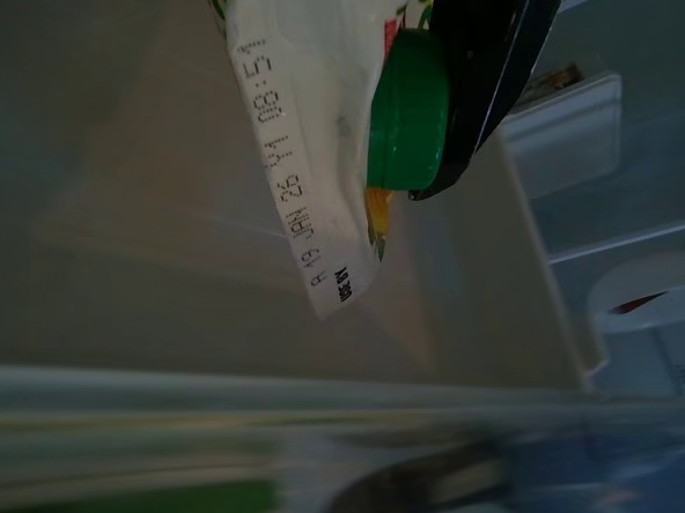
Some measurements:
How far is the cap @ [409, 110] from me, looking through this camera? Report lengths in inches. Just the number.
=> 2.7
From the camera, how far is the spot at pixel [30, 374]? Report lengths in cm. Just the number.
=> 11.5
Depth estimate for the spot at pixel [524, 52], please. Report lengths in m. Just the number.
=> 0.063
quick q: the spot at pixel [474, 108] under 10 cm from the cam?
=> yes
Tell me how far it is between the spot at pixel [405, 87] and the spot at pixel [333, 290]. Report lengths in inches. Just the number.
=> 1.3
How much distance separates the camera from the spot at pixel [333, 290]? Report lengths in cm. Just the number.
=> 7.6
